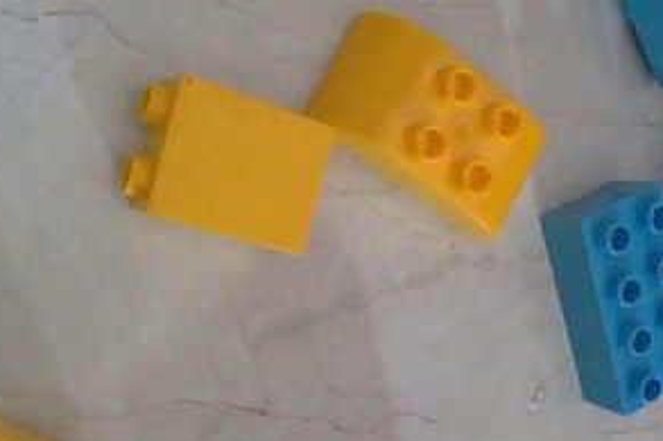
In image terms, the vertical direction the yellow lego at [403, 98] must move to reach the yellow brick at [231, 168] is down.
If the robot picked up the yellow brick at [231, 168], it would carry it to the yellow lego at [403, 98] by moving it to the right in the frame.
